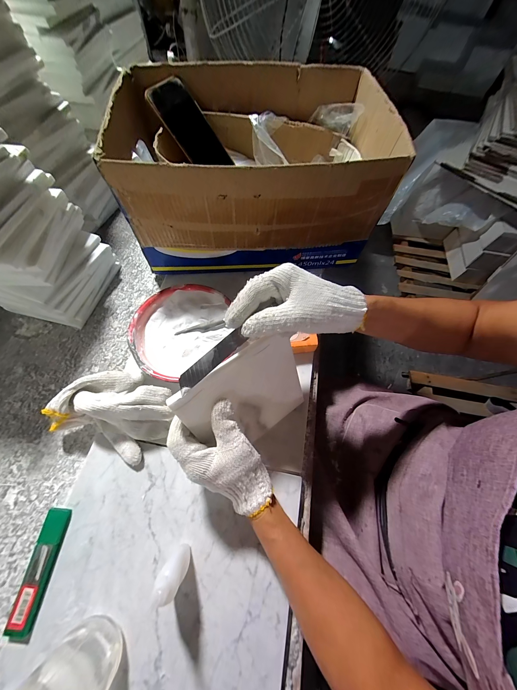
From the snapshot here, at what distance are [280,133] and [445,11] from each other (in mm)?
857

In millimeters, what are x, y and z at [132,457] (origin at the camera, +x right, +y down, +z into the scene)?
(-172, 154, 325)

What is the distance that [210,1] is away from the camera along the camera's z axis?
32.65 inches

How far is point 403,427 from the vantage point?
380 mm

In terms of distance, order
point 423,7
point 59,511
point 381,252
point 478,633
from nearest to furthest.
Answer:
point 478,633 → point 59,511 → point 423,7 → point 381,252

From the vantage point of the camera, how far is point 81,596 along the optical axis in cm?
27.7

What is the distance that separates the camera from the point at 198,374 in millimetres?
243

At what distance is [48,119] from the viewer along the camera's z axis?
411 mm

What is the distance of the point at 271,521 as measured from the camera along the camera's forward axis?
25.6 cm

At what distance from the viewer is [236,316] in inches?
9.47

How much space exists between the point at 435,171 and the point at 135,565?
153.7cm

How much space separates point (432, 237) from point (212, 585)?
1.710m

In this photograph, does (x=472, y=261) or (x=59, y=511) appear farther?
(x=472, y=261)

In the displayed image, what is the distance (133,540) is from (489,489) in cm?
38.5

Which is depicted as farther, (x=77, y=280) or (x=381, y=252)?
(x=381, y=252)

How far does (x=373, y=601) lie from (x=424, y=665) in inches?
2.59

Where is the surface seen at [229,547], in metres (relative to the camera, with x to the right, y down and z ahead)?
(-0.037, 0.256, 0.300)

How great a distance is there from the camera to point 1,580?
0.945ft

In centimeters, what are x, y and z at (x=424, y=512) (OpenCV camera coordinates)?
(20.0, 20.1, 28.5)

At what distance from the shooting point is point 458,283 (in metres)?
1.236

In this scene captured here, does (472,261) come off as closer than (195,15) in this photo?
Yes

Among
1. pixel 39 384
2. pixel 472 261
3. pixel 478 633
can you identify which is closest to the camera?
pixel 478 633

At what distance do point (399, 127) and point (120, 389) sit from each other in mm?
553
